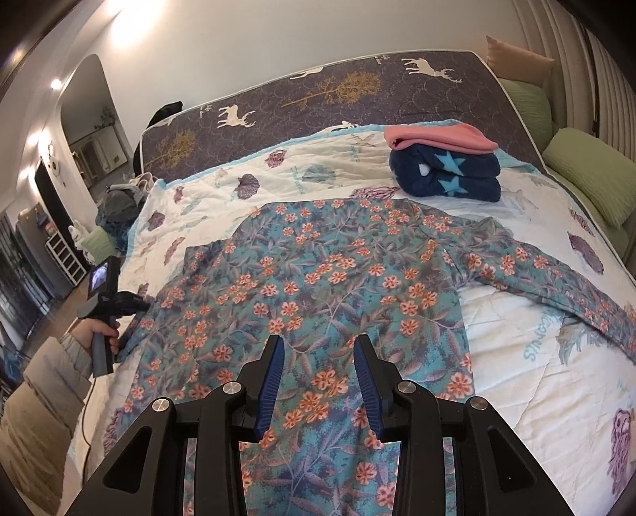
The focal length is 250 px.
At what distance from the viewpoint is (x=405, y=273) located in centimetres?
25.1

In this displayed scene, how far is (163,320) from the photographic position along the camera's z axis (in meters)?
0.292

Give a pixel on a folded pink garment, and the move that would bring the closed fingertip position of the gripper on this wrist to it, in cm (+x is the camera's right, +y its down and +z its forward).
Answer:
(437, 137), offset (18.4, -25.9, 17.7)

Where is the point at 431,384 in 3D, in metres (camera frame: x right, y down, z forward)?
(0.079, 0.075, 0.150)

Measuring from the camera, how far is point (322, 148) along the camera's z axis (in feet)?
2.424

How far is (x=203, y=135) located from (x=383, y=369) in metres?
1.359

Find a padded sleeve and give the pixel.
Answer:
(44, 381)

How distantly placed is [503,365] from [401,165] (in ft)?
1.117

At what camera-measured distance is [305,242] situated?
333 mm

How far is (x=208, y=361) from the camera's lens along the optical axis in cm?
21.1

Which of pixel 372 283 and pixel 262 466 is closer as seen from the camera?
pixel 262 466

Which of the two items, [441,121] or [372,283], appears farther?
[441,121]

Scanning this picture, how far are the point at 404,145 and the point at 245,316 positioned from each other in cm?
33.4

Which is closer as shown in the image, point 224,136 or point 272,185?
point 272,185

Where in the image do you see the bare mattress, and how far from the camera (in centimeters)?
[358, 95], 80.1 centimeters

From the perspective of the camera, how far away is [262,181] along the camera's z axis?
0.762m

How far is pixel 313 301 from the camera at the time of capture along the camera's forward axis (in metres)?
0.254

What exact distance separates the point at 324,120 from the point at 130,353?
3.222 feet

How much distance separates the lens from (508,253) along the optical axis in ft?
0.713

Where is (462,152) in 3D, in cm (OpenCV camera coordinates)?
(22.8, -20.3, 30.7)
